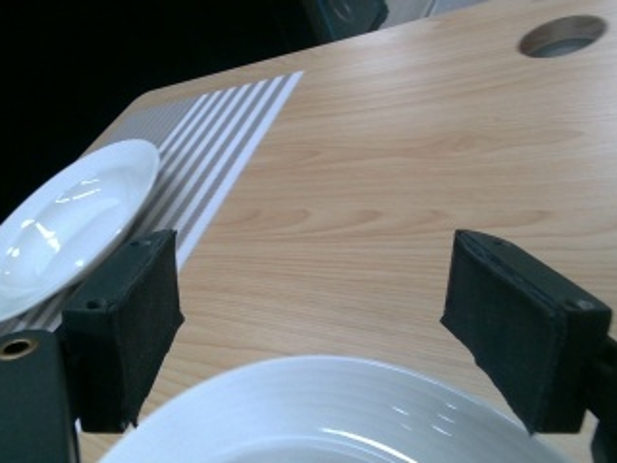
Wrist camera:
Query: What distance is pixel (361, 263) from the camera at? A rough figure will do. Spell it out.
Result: twenty-three centimetres
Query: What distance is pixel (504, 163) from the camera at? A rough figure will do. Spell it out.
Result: twenty-four centimetres
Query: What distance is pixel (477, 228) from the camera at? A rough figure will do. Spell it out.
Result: twenty-two centimetres
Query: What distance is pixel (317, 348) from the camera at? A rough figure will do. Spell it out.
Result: twenty-one centimetres
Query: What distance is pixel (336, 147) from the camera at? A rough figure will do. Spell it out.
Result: thirty-one centimetres
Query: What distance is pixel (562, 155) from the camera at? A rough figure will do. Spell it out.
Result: twenty-three centimetres
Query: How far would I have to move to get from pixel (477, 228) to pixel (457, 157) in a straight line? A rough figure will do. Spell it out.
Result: six centimetres
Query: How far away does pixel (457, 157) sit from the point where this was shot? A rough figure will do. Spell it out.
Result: twenty-six centimetres
